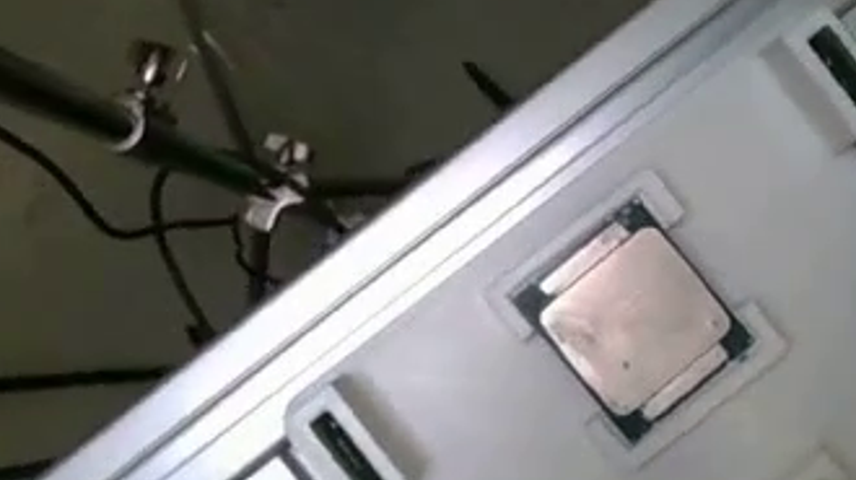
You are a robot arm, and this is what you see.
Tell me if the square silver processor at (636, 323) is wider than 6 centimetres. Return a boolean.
False
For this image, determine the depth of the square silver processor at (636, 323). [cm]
27.8 centimetres
